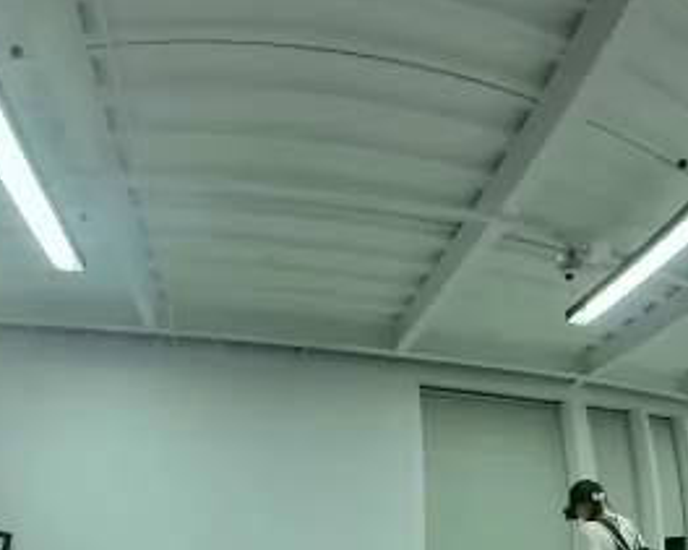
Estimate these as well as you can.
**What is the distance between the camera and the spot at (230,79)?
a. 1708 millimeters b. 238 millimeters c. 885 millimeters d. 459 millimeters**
a

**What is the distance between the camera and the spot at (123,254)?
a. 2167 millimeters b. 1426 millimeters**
a

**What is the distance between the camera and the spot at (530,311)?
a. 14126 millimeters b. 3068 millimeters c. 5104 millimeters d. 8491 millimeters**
b

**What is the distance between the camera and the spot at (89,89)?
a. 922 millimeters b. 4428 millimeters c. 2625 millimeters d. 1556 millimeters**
d

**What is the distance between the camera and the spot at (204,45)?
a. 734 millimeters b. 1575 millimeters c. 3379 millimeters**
b

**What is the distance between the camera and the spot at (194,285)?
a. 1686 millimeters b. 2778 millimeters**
b

